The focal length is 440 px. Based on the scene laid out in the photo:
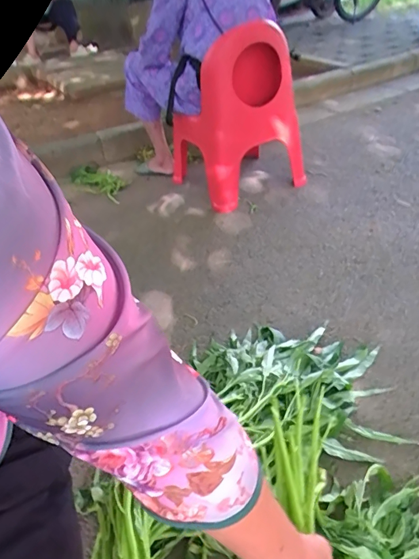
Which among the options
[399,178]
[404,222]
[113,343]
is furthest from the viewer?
[399,178]

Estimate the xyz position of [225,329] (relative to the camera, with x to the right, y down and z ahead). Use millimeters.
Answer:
(38, 121, 1065)

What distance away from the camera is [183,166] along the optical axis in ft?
5.60

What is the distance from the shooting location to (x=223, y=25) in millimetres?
1264

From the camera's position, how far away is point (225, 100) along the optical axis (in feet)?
4.35

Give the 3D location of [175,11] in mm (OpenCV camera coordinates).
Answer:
(-105, -820, 1356)

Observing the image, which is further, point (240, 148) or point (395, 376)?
point (240, 148)

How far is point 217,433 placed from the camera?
294mm

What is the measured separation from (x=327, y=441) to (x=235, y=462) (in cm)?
50.9

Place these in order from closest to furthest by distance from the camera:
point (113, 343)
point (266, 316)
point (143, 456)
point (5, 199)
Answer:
point (5, 199) → point (113, 343) → point (143, 456) → point (266, 316)

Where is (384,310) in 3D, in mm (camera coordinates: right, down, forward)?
(413, 74, 1041)

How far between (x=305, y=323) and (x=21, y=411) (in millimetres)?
871

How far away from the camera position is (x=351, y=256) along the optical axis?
117.6 cm

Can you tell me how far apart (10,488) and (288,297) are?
86.5 cm

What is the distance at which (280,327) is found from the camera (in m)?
1.00

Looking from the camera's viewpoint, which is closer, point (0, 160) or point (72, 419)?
point (0, 160)

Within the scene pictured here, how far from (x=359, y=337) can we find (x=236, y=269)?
0.38 m

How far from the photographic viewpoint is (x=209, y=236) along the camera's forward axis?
1.37m

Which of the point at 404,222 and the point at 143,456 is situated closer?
the point at 143,456

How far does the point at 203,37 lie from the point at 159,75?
255 millimetres

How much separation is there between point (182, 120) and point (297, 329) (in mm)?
863

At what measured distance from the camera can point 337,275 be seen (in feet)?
3.72

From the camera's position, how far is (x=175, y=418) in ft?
0.91
